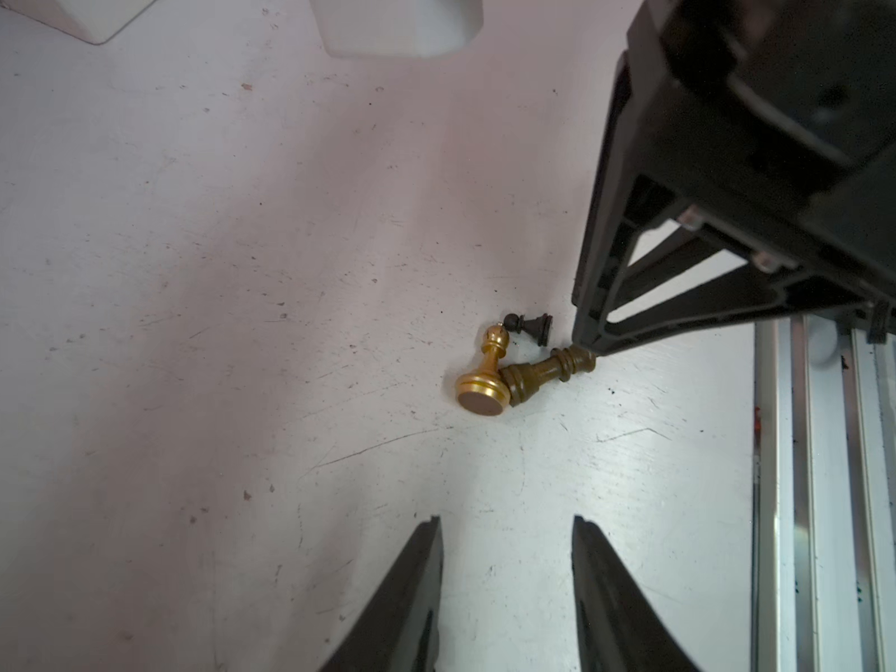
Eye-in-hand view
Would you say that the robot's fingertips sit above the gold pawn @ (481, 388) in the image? nope
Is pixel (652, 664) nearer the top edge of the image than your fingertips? nope
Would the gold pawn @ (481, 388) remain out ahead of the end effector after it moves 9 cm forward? nope
